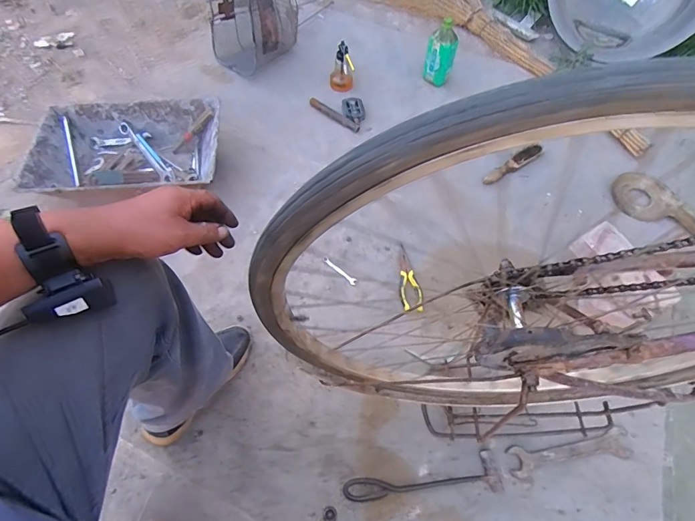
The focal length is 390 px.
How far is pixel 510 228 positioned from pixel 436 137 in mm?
928

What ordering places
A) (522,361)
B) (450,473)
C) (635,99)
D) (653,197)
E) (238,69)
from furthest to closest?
1. (238,69)
2. (653,197)
3. (450,473)
4. (522,361)
5. (635,99)

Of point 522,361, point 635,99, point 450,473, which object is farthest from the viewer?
point 450,473

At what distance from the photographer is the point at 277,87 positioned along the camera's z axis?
126.2 cm

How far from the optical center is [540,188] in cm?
113.3

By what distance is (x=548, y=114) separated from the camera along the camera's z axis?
236 millimetres

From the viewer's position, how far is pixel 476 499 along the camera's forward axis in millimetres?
738

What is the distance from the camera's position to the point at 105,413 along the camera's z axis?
0.415 meters

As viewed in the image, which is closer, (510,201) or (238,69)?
(510,201)

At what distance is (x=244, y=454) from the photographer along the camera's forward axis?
77.3 centimetres

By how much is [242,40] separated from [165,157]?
0.585 meters

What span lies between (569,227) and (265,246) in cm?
99.3

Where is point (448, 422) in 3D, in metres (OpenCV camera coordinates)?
(0.205, 0.330, 0.799)

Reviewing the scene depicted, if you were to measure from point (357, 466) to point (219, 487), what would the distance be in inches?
10.28

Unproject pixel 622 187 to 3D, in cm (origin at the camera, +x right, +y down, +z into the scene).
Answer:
(79.2, -21.1, 113.0)

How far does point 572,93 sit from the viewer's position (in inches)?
8.96

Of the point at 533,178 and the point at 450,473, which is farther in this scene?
the point at 533,178

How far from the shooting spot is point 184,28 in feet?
4.805

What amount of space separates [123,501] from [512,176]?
3.951 ft

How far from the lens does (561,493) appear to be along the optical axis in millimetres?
758

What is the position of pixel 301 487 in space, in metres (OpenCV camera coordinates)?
(-0.088, 0.429, 0.739)

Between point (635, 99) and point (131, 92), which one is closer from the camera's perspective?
point (635, 99)

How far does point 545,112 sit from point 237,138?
106.8cm
